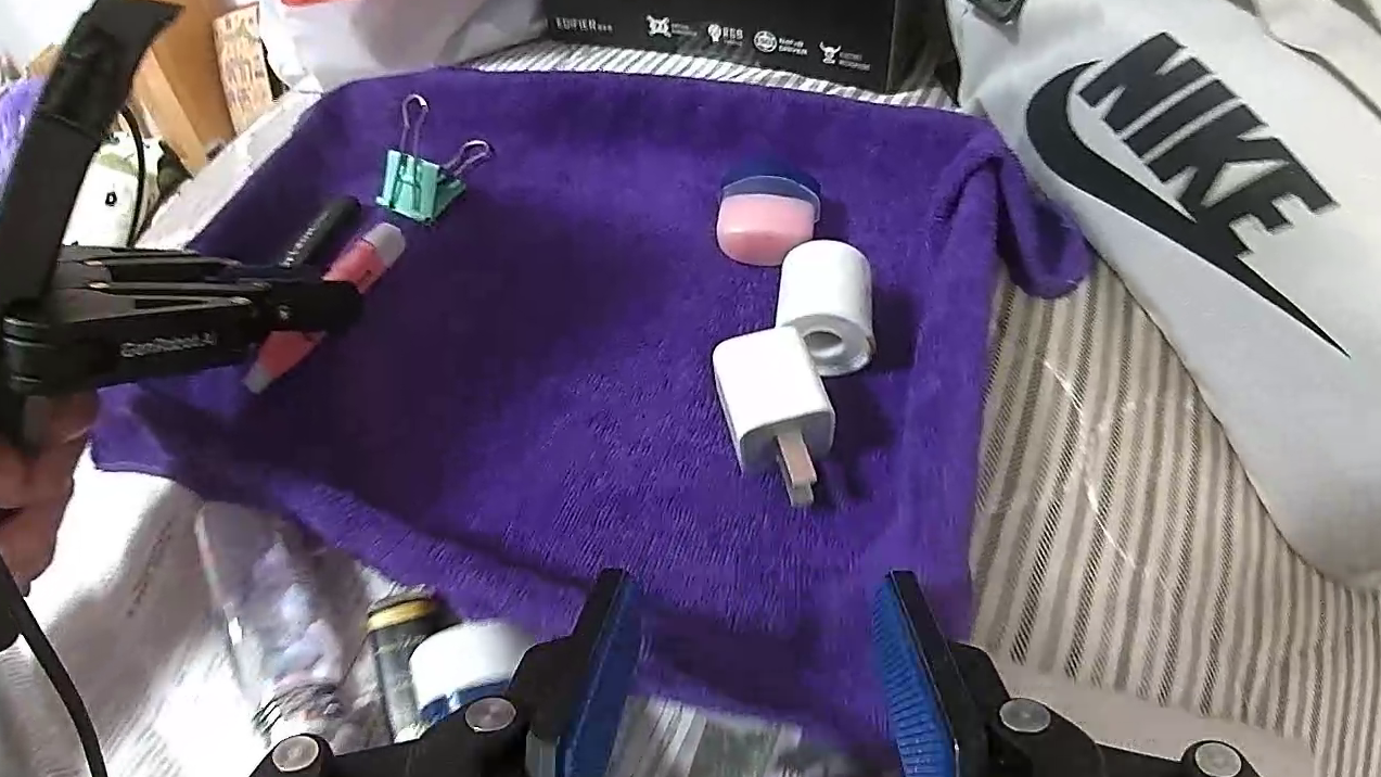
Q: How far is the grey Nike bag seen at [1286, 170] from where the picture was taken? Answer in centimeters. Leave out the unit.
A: 13.2
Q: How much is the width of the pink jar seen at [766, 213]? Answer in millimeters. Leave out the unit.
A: 36
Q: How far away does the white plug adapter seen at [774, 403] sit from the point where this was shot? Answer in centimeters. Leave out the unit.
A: 16.9
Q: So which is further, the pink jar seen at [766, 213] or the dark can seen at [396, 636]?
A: pink jar
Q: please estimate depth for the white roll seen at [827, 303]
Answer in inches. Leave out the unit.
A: 7.2
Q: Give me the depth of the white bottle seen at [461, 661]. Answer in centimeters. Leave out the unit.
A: 13.0
